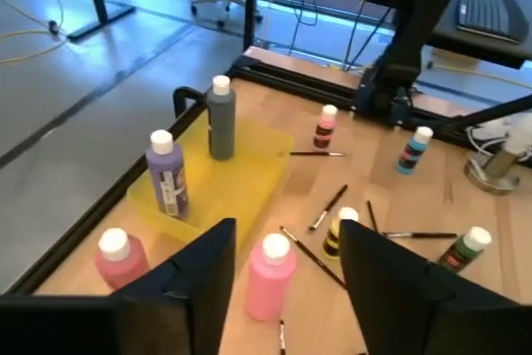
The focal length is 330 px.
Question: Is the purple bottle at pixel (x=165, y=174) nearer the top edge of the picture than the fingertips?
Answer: yes

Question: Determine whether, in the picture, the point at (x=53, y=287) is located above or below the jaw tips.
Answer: below

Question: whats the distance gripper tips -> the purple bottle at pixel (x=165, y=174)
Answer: ~368 millimetres

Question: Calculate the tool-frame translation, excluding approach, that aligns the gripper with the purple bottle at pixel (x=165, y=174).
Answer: left by 136 millimetres, then down by 98 millimetres

